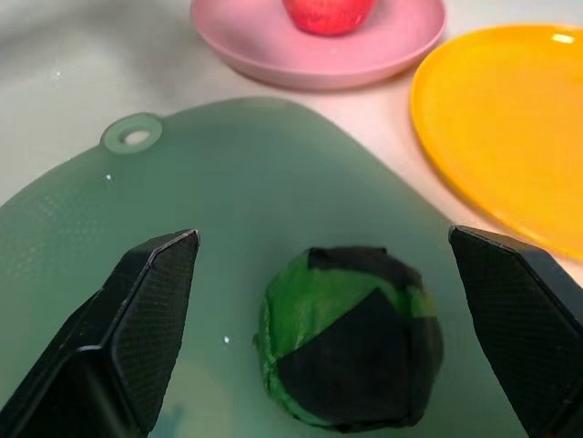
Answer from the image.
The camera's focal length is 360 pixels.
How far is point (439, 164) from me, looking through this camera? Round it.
0.20 metres

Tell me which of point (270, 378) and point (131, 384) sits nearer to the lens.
point (131, 384)

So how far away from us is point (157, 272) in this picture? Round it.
0.07 metres

